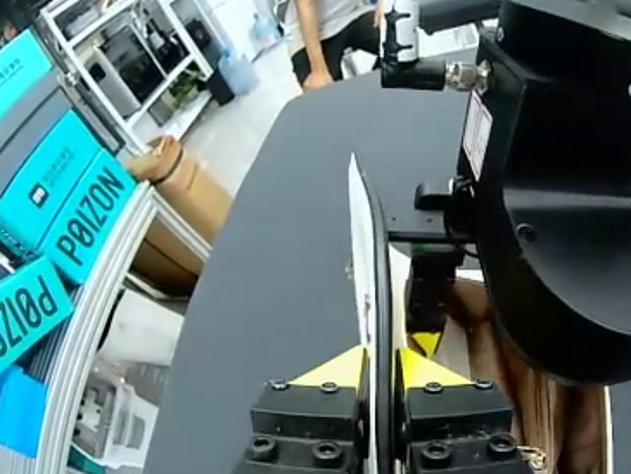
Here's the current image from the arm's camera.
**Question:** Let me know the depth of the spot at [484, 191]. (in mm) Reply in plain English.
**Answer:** Depth: 111 millimeters.

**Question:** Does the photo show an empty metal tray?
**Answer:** No.

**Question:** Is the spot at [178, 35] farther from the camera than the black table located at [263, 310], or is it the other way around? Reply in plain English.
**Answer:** Farther: the spot at [178, 35]

